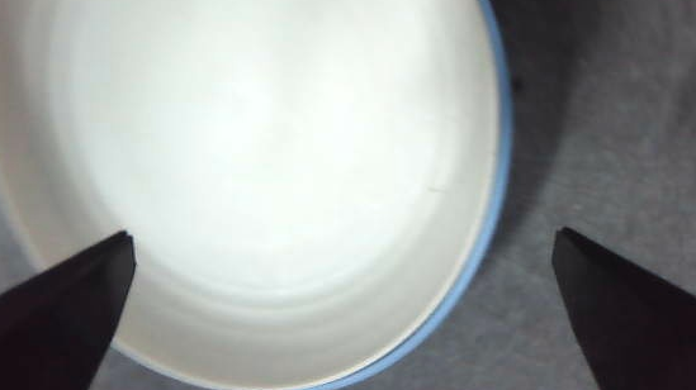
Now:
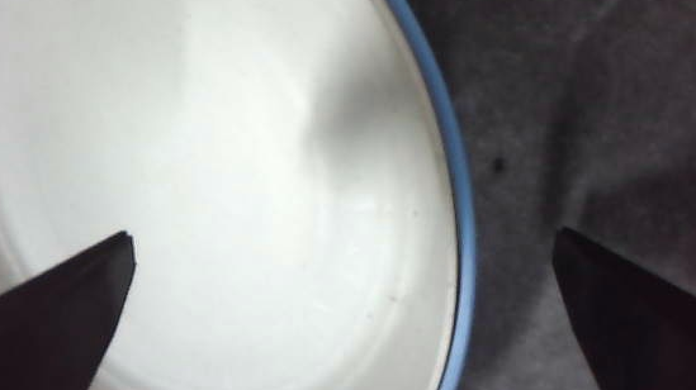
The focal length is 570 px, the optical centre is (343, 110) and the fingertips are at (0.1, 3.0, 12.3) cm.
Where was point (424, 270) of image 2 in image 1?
[462, 162]
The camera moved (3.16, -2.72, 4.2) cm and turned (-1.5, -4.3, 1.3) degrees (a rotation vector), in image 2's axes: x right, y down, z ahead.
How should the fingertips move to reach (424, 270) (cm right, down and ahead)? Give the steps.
Same point in image 1: (462, 162)
Lens distortion: small
With the camera's turn undone = (462, 162) rotated by (1.5, 4.3, -1.3) degrees = (508, 145)
Parallax in y = 145 - 270 = -125 px
Pixels from centre = 145 - 110 = 35 px
Depth = (focal length × move down - pixels from centre × move ahead) / parallax = (570 × (-2.72) - 35 × 4.2) / (-125) = (-1550.4 - 147) / (-125) = -1697.4 / (-125) = 13.6 cm
Right of the camera = (x - centre x) × depth / focal length = (424 - 343) × 13.6 / 570 = 1.9 cm
Down from the camera = (y - centre y) × depth / focal length = (270 - 110) × 13.6 / 570 = 3.8 cm
From the fingertips = (right, down, depth) - fingertips = (1.9, 3.8, 13.6) - (0.1, 3.0, 12.3) = (1.8, 0.8, 1.3) cm
Would the fingertips close on that exact spot? maybe
